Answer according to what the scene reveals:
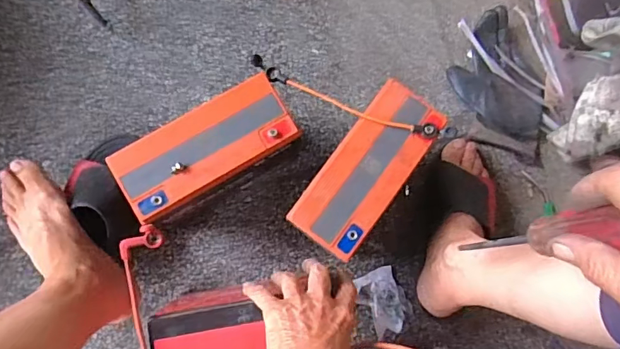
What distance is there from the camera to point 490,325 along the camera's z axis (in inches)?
24.84

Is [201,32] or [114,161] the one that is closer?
[114,161]

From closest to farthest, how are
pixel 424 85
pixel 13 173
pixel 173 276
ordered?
pixel 13 173 < pixel 173 276 < pixel 424 85

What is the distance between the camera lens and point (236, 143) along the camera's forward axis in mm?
463

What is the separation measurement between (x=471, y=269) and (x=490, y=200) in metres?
0.149

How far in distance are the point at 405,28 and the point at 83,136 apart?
47.7 centimetres

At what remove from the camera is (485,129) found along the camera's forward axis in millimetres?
654

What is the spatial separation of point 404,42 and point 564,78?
23.1 centimetres

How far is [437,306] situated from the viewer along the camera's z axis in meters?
0.534

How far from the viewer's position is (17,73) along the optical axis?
635mm

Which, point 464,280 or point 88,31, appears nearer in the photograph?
point 464,280

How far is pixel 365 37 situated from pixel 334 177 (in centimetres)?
29.4

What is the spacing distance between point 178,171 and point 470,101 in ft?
1.369

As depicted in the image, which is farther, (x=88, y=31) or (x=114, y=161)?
(x=88, y=31)

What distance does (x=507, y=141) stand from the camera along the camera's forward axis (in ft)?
2.155

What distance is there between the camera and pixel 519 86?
2.145 ft

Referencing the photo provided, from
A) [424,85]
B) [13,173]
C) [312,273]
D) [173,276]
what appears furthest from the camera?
[424,85]

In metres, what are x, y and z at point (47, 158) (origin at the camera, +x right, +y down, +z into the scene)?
(-0.349, -0.021, 0.615)

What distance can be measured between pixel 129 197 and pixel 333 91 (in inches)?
12.86

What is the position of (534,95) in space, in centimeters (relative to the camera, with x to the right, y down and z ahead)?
(31.7, -11.2, 65.3)

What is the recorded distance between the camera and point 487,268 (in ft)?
1.542

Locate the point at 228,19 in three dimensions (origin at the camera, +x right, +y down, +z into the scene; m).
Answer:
(-0.117, -0.222, 0.663)

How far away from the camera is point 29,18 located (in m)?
0.646
